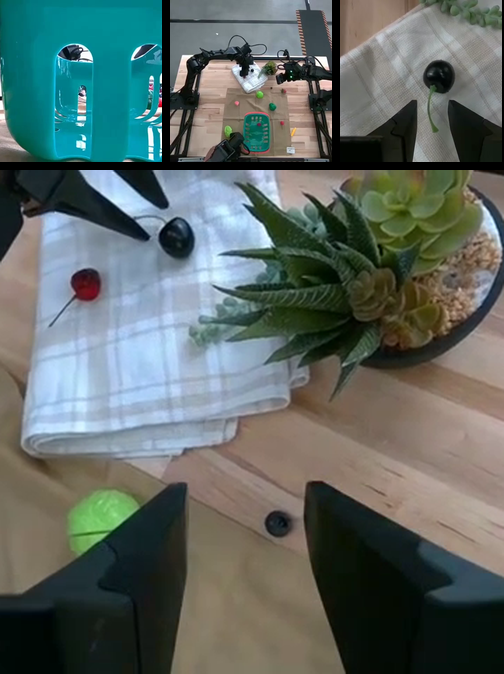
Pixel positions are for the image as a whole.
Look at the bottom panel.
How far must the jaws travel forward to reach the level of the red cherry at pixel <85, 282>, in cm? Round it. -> 26 cm more.
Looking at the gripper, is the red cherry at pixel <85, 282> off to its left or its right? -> Left, judging by the image.
